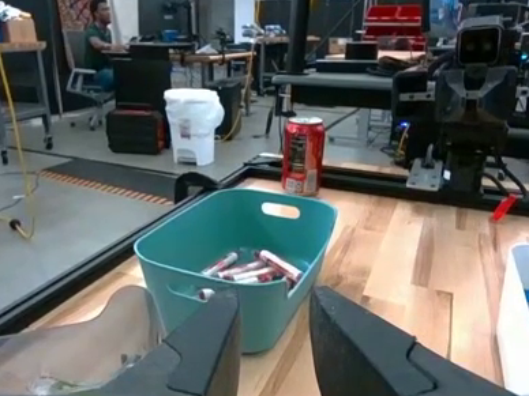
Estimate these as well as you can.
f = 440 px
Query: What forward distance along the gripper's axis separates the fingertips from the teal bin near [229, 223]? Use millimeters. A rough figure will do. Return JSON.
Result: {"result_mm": 400}
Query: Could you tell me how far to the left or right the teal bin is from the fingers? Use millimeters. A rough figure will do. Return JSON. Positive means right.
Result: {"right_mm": -19}
